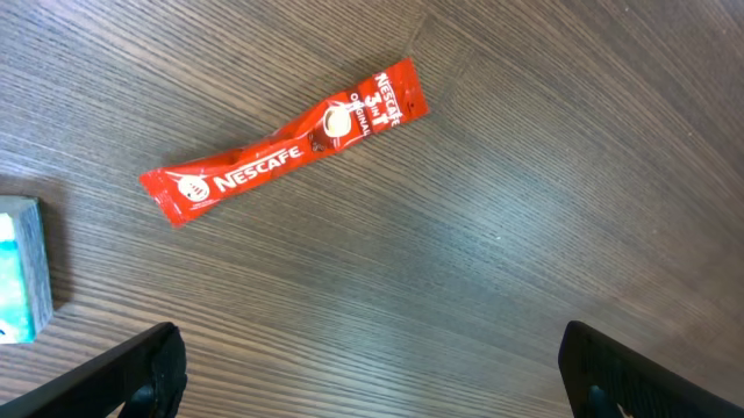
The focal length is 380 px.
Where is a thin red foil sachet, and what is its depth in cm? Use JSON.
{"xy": [384, 102], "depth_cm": 20.6}
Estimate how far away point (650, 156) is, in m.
0.287
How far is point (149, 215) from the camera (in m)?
0.209
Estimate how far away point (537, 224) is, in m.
0.283
